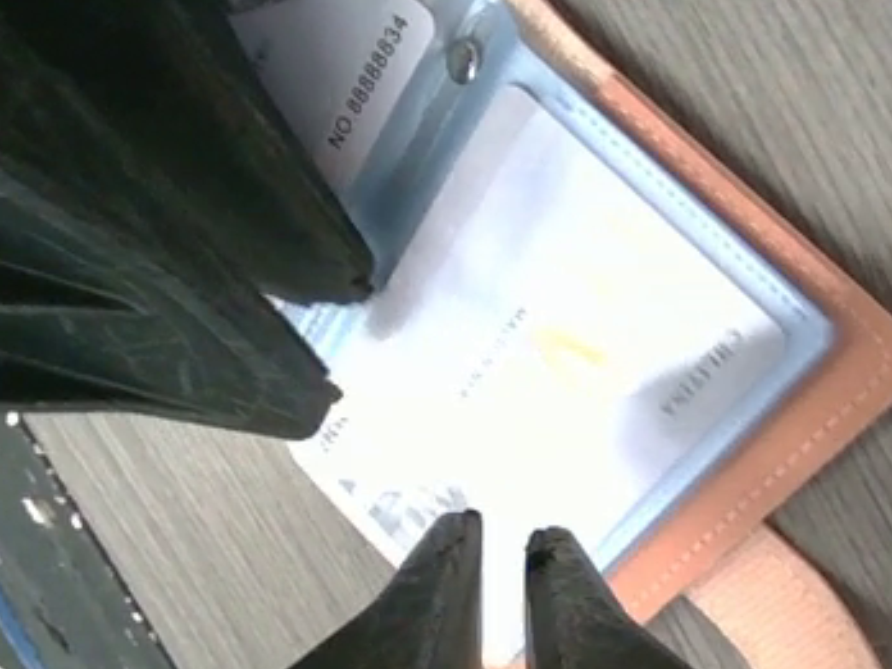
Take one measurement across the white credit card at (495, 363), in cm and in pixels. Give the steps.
True span ≈ 5.3 cm
Endpoints: (396, 272), (641, 498)
Span in the image = √((641 - 396)² + (498 - 272)²) = 333 px
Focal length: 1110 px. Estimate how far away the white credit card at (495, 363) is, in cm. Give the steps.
Distance = focal length · true span / span in the image = 1110 · 5.3 / 333 = 17.7 cm
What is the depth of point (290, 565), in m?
0.24
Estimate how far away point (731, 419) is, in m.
0.16
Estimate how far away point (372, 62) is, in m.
0.16
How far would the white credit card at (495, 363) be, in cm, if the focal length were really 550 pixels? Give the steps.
Distance = focal length · true span / span in the image = 550 · 5.3 / 333 = 8.8 cm
